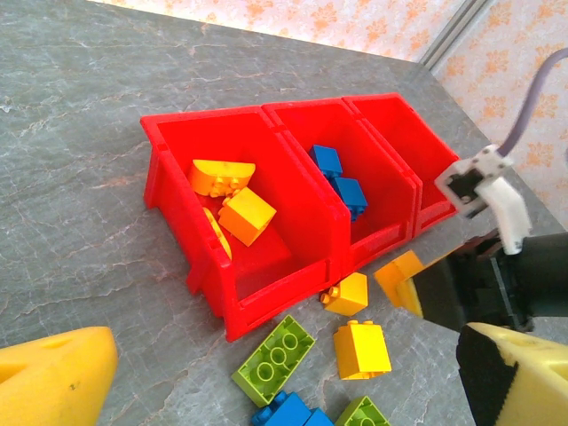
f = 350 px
the green brick at pixel (263, 374) is the destination; in depth from the camera, the blue lego at pixel (326, 159) goes closer
The vertical direction in the image that takes the gripper toward the blue brick at pixel (287, 410) is down.
toward the blue brick at pixel (287, 410), the camera-relative depth direction for the blue lego at pixel (326, 159): closer
